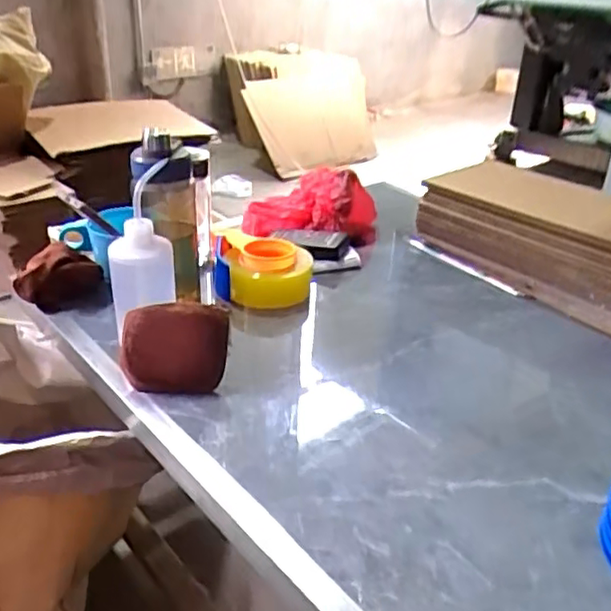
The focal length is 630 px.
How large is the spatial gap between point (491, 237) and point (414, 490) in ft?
1.535

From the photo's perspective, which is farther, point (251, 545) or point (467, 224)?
point (467, 224)

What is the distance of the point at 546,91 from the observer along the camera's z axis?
91.83 inches

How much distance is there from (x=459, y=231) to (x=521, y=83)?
1.538m

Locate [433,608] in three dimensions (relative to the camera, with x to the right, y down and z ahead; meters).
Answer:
(0.098, 0.233, 0.487)

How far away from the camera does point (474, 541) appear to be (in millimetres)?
541

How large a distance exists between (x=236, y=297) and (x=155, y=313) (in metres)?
0.206

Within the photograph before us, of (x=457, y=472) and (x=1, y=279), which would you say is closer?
(x=457, y=472)

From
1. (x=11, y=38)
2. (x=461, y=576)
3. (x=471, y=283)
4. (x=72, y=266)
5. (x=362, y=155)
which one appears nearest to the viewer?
(x=461, y=576)

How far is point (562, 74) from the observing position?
90.00 inches

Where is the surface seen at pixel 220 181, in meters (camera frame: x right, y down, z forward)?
(-0.336, -0.488, 2.501)

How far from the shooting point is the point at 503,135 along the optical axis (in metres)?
2.516

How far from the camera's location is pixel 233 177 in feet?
8.287

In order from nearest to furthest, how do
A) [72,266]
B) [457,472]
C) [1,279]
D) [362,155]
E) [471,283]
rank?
[457,472] → [72,266] → [471,283] → [1,279] → [362,155]

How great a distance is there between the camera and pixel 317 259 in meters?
0.992

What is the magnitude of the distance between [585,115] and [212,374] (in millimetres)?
2319

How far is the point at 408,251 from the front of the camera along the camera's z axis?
41.40 inches

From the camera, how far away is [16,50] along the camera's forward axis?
240.6 centimetres

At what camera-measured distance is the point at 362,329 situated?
0.855 meters

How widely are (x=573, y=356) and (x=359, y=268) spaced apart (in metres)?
0.351

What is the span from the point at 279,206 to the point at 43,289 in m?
0.411

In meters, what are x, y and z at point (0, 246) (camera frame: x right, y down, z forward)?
(-0.908, -0.175, 1.890)

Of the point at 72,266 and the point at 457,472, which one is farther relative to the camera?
the point at 72,266
